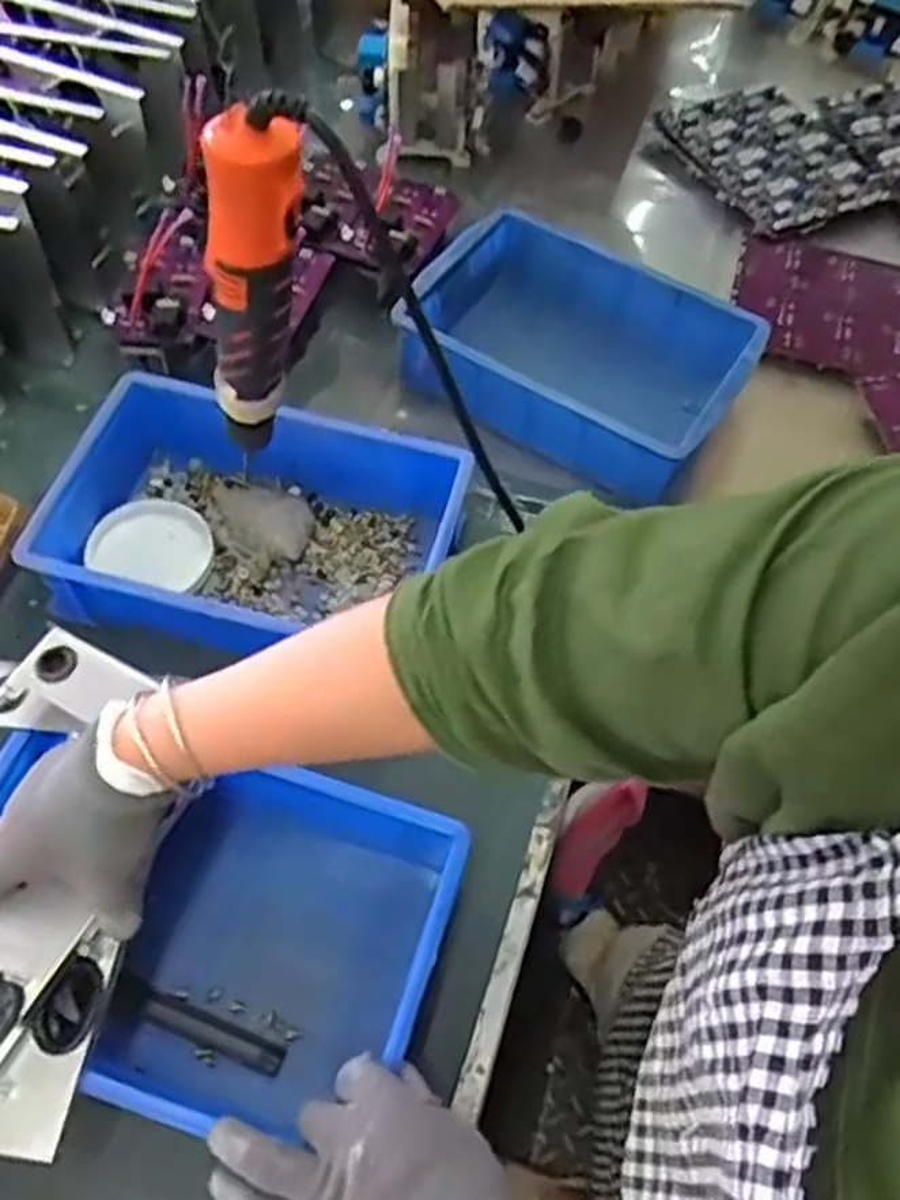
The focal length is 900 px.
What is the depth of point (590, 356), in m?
0.785
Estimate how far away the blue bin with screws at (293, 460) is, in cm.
72.3
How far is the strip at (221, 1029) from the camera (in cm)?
57.1
